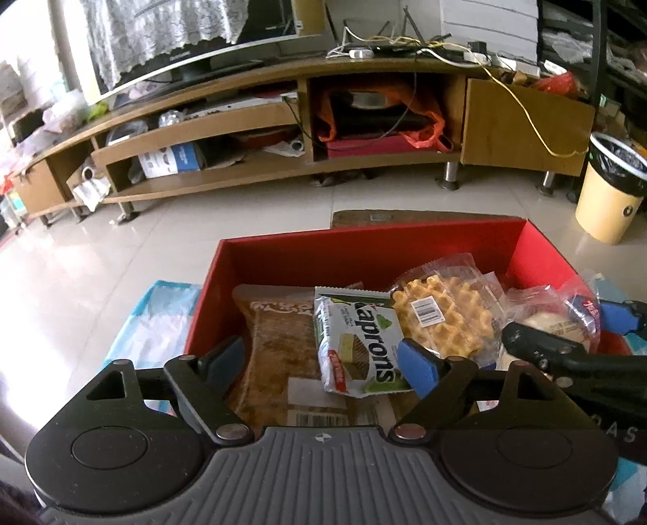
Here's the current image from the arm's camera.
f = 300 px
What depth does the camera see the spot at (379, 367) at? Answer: 17 centimeters
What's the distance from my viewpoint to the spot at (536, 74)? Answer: 55 centimeters
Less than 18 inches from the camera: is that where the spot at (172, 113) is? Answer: no
